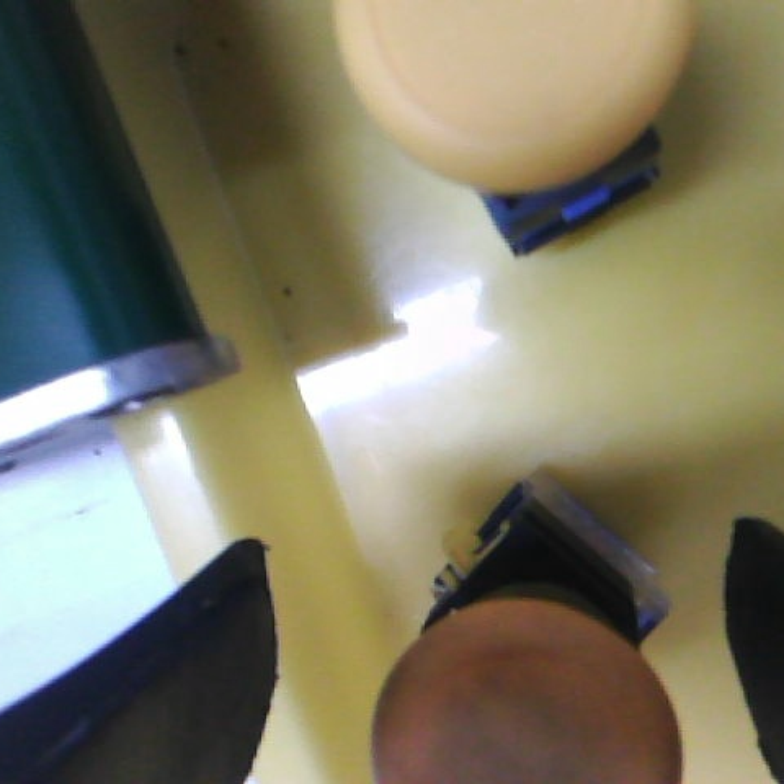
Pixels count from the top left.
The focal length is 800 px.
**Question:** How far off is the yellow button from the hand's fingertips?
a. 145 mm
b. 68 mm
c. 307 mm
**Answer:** b.

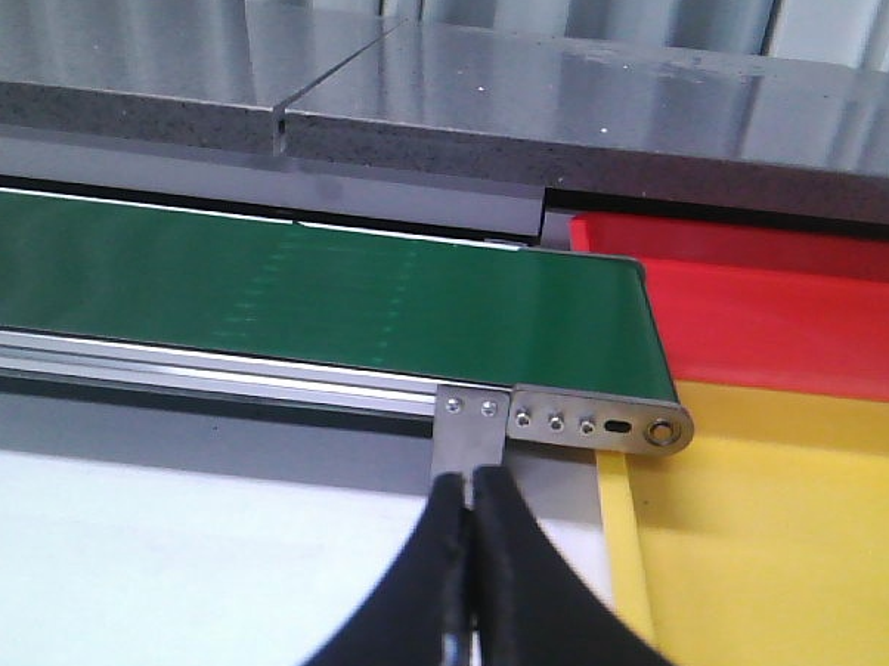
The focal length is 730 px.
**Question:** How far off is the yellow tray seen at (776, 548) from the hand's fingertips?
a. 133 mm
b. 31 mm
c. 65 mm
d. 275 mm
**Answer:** d.

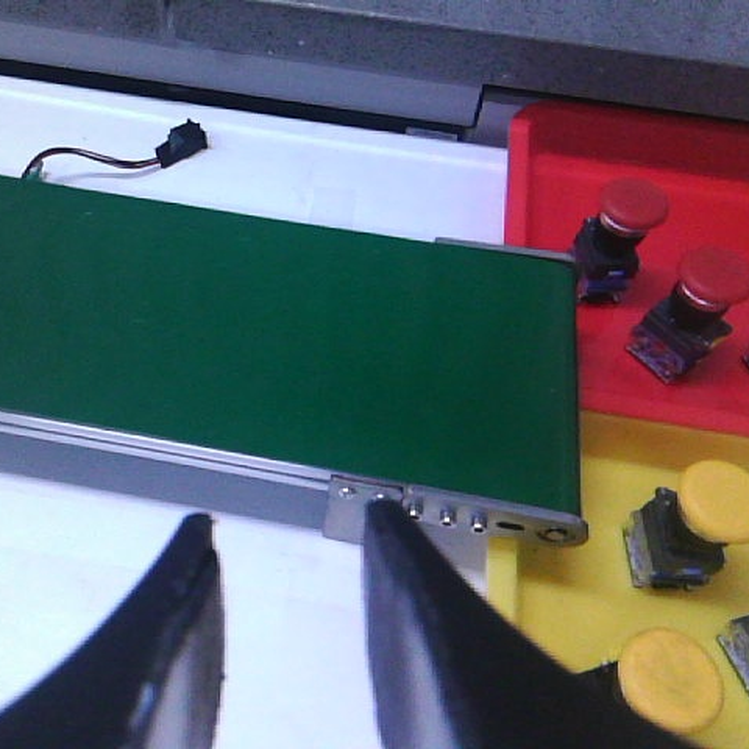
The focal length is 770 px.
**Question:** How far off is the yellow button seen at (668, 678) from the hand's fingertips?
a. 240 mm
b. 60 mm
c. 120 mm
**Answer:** a.

